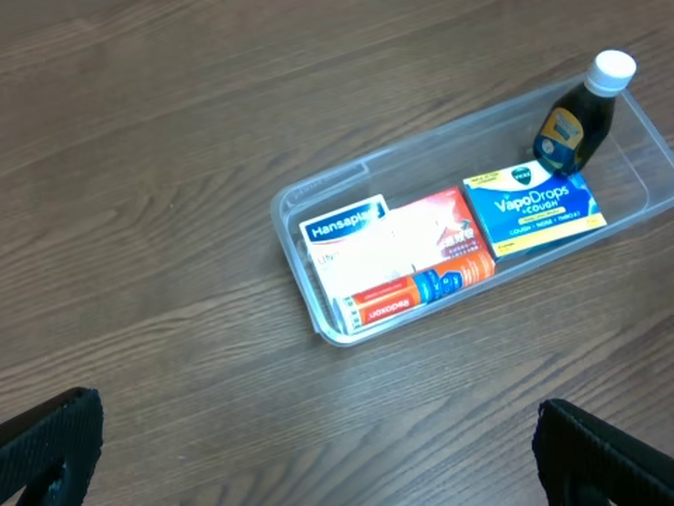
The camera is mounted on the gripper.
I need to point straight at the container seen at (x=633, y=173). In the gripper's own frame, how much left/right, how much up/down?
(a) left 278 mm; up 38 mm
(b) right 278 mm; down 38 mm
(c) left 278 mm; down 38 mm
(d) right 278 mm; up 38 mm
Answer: (b)
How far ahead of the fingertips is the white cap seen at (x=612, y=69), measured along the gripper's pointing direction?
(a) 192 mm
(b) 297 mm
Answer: (b)
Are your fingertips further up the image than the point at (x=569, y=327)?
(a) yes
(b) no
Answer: (b)
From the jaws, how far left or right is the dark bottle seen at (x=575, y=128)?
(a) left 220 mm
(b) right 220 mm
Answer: (b)
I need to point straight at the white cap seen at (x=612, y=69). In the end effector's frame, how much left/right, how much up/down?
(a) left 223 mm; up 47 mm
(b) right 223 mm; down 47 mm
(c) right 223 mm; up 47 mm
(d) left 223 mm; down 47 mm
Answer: (c)
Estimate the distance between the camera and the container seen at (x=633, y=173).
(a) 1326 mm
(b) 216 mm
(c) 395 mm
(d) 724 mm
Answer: (c)
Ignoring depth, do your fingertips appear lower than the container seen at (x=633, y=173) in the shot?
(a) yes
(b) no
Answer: (a)
